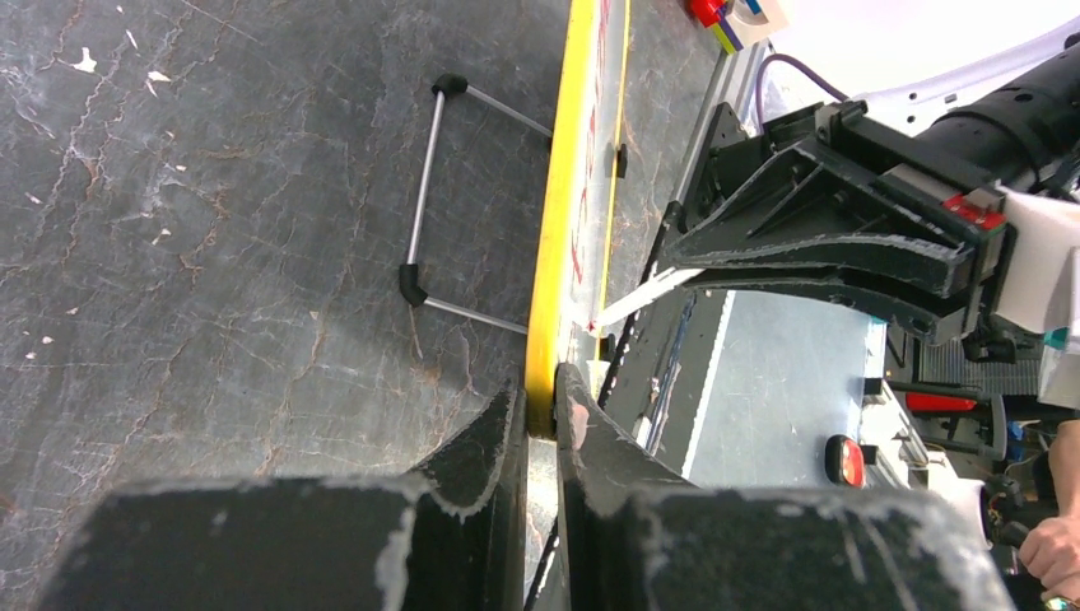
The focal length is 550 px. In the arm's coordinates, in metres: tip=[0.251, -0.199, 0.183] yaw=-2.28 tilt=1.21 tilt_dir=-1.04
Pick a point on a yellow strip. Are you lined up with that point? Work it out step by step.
Yellow strip: pixel (541, 349)
Where the gripper would land, going straight down: (317, 398)
Offset right in the image ~ -0.019 m, ignoring height (the point only appears right of the landing spot because of the viewpoint)
Offset up in the image ~ 0.004 m
Image right, in the arm's axes = (cos(yaw), sin(yaw)) = (cos(-2.28), sin(-2.28)) = (-0.651, -0.759)
Image up, in the arm's axes = (-sin(yaw), cos(yaw)) = (0.759, -0.651)
Move = offset right * image right + offset up * image up = -0.019 * (-0.651, -0.759) + 0.004 * (0.759, -0.651) = (0.015, 0.012) m
Target = tip + move = (0.251, -0.199) + (0.015, 0.012) = (0.266, -0.187) m
Length of the move = sqrt(0.015**2 + 0.012**2) = 0.019 m
Lined up (within 0.02 m)? 0.019 < 0.02, so yes
